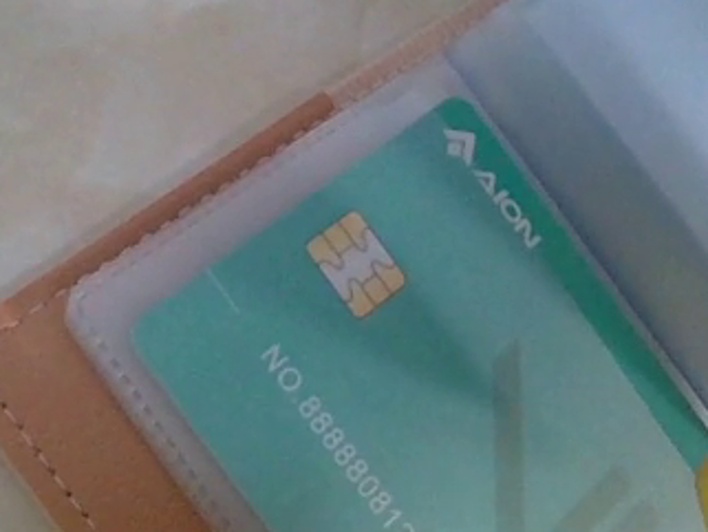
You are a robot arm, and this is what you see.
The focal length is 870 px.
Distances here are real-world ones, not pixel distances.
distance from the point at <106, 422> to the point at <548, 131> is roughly 0.07 m
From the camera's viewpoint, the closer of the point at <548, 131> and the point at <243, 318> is the point at <243, 318>.
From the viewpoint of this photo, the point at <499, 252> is 0.11 m away.
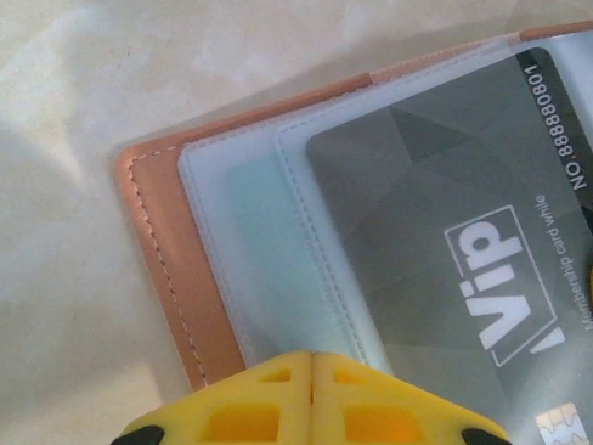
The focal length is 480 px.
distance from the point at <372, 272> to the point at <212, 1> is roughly 0.07 m
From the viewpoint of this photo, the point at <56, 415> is 0.09 m away.
